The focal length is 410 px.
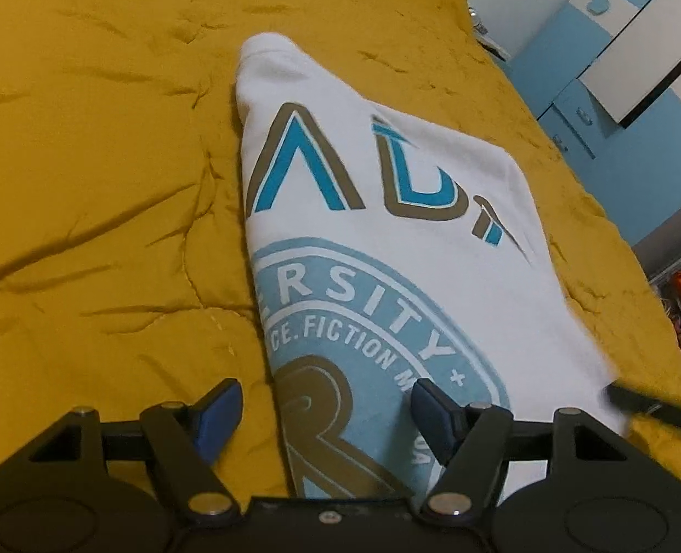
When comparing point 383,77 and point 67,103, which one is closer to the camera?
point 67,103

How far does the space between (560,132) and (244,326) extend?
180.9 cm

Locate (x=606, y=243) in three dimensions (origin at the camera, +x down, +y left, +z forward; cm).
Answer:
(-4.9, -37.1, 48.5)

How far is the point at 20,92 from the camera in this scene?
16.1cm

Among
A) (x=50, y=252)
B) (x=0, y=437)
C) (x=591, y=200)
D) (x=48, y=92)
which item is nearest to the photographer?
(x=0, y=437)

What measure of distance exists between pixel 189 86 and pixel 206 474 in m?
0.24

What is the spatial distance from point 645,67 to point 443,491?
179.5cm

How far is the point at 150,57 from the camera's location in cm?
23.3

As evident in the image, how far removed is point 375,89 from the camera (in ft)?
1.18

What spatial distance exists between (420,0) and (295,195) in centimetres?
98.4

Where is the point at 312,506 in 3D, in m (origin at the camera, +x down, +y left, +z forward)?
(0.038, 0.004, 0.060)

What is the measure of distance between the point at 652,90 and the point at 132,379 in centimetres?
175.0

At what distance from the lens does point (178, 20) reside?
0.929 ft

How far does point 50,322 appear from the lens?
0.424ft

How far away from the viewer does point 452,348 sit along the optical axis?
6.37 inches

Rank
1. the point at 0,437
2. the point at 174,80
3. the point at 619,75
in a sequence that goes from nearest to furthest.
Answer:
the point at 0,437
the point at 174,80
the point at 619,75

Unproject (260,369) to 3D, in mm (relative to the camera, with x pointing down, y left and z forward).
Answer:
(39, 33, 167)

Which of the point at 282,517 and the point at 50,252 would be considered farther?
the point at 50,252

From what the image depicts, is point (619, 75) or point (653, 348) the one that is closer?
point (653, 348)

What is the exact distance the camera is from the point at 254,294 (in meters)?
0.19

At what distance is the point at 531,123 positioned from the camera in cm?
66.8

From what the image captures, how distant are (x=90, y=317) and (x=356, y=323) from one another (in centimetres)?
10.6

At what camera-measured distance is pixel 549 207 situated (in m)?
0.42
